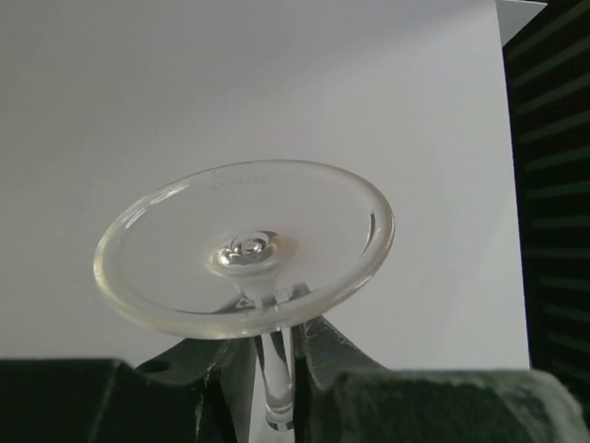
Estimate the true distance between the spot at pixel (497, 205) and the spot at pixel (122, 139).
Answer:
The spot at pixel (122, 139) lies at a distance from the spot at pixel (497, 205) of about 56.7 cm.
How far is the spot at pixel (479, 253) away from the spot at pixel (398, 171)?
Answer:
As the crow flies, the spot at pixel (479, 253) to the spot at pixel (398, 171) is 18.6 cm.
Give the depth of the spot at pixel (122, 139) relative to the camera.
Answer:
The image puts the spot at pixel (122, 139) at a depth of 51.0 cm.
